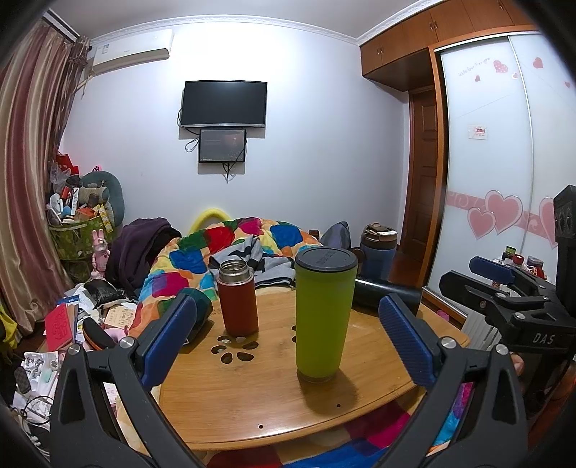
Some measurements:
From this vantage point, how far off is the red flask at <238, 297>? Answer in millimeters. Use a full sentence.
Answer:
Along the camera's viewing axis, the red flask at <238, 297> is 324 mm out.
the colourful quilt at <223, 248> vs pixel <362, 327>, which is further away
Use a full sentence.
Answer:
Of the two, the colourful quilt at <223, 248> and pixel <362, 327>, the farther is the colourful quilt at <223, 248>.
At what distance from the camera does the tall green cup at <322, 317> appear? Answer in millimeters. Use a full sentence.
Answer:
From the lens, the tall green cup at <322, 317> is about 214 mm away.
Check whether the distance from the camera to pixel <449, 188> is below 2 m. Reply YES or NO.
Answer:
YES
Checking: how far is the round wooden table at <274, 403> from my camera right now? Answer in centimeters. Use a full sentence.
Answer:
From the lens, the round wooden table at <274, 403> is about 22 cm away.
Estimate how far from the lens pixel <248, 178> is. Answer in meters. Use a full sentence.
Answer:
Pixel <248, 178> lies at roughly 1.93 m from the camera.
